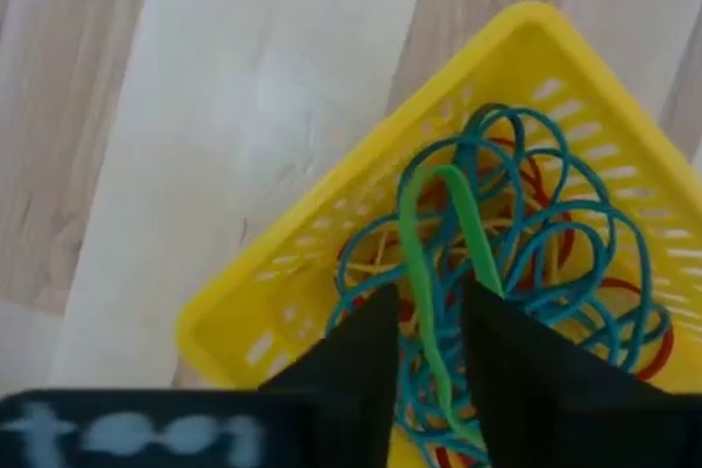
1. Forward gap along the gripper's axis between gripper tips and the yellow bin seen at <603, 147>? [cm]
1.7 cm from the fingertips.
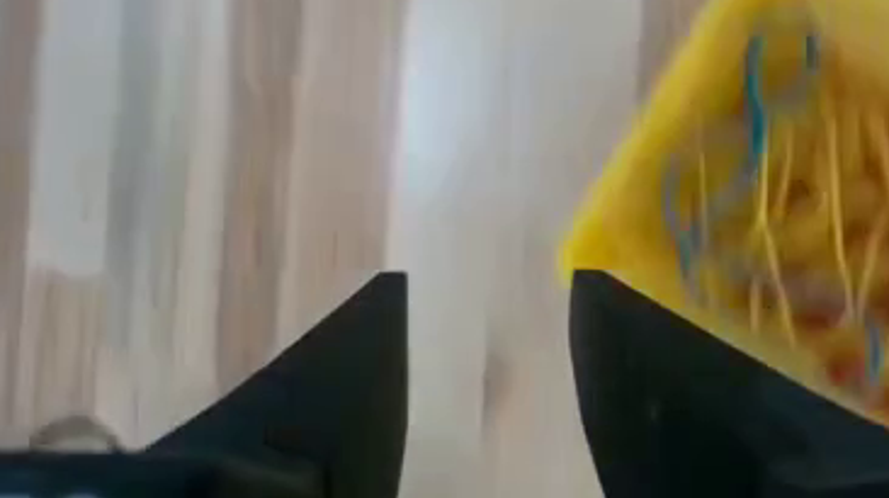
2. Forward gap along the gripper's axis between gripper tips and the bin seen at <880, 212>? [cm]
13.2 cm from the fingertips.
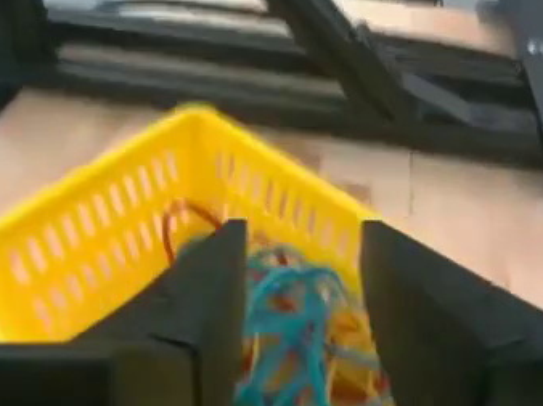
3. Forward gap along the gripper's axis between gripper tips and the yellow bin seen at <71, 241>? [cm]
7.1 cm from the fingertips.
